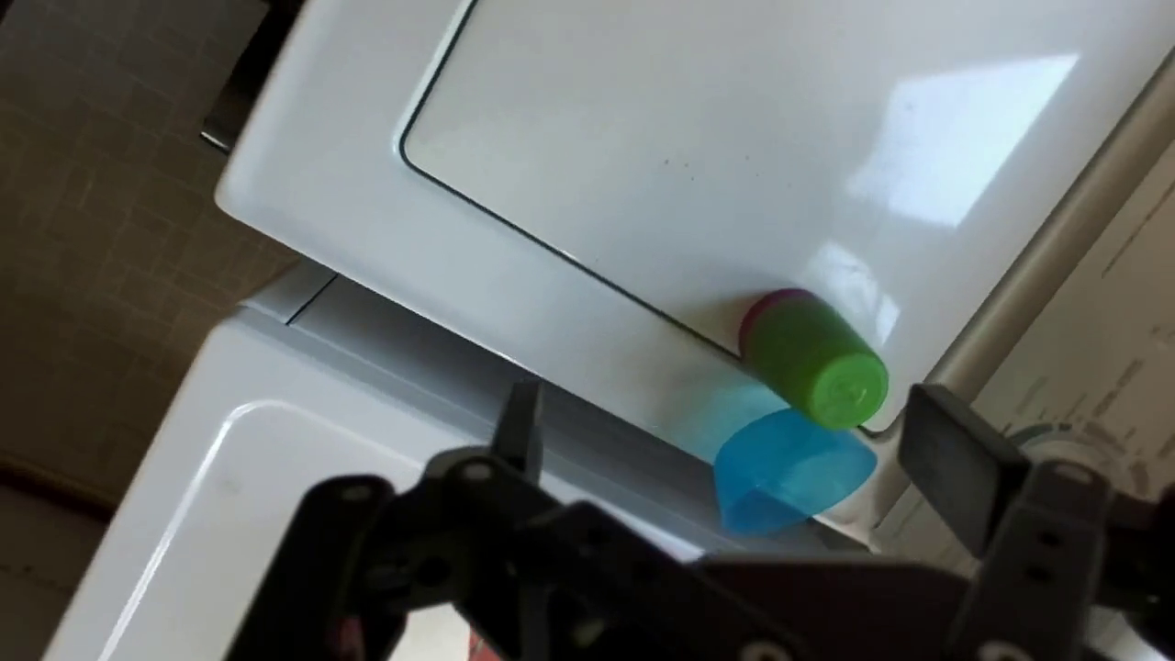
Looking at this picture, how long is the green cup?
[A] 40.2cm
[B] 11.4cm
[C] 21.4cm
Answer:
[B] 11.4cm
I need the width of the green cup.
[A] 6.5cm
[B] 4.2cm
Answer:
[A] 6.5cm
